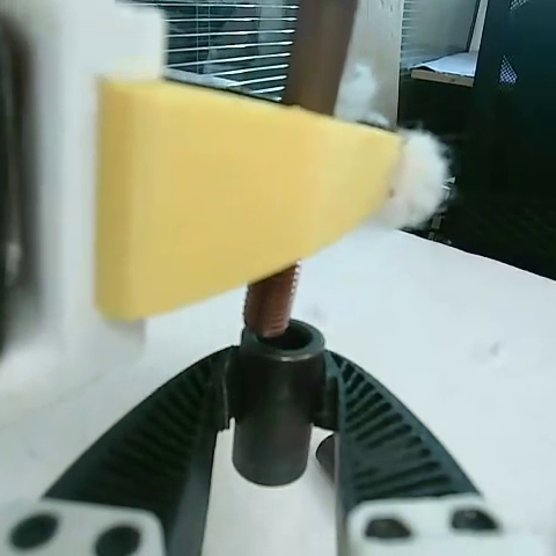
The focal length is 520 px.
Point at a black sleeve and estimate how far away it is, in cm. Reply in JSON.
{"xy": [278, 408], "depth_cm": 11.7}
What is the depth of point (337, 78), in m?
0.084
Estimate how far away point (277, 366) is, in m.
0.113
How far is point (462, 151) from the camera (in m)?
0.775
